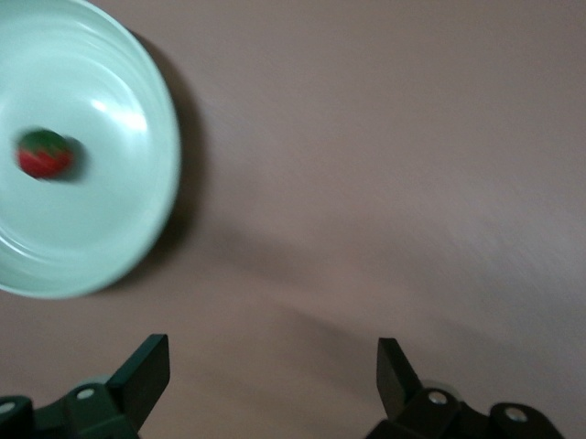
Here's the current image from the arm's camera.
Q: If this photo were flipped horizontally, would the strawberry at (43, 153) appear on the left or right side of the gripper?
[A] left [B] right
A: [B]
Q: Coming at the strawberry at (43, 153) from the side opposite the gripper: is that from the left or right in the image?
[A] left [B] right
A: [A]
